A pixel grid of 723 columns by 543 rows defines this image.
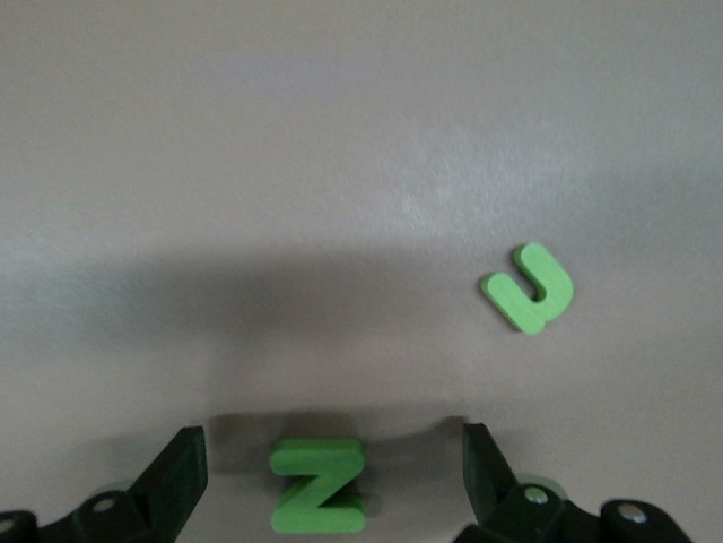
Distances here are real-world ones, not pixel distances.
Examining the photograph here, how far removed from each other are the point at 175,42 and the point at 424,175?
0.310 feet

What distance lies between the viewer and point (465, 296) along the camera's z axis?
0.150 meters

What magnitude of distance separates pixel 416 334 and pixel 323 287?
0.036m

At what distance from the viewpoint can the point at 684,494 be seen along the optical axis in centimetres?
15.4

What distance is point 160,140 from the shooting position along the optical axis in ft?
0.482

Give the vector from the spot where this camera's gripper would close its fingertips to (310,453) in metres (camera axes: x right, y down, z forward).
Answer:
(-0.007, 0.001, -0.017)

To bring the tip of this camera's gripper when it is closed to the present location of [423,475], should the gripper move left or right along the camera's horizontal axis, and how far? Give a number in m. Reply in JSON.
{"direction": "right", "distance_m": 0.032}

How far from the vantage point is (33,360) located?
15.1cm

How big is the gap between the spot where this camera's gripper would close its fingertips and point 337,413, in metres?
0.016

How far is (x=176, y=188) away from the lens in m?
0.148

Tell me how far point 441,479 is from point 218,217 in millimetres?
119

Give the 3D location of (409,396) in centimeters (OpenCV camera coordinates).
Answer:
(1.6, 4.3, 15.2)

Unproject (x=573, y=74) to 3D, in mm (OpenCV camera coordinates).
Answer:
(70, -67, 145)

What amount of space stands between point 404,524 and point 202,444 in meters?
0.076

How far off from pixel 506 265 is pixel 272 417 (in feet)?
0.317

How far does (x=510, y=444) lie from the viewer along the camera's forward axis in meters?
0.153

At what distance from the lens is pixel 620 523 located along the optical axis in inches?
3.63

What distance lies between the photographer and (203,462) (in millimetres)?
147

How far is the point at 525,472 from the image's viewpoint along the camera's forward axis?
0.503 feet

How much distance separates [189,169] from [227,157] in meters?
0.014

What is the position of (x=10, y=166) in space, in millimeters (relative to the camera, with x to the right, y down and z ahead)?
(-120, -36, 147)

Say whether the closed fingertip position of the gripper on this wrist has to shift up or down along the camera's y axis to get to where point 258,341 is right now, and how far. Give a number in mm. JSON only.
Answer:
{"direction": "up", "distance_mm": 36}
